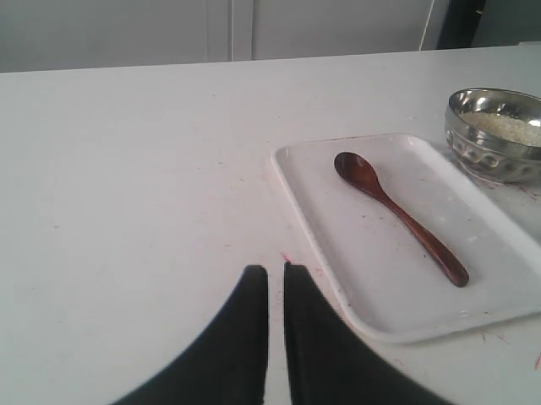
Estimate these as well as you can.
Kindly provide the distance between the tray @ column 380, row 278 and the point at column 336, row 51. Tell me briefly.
29.2 in
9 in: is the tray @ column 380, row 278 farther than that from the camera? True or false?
True.
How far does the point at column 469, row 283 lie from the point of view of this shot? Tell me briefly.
Roughly 14.5 in from the viewpoint.
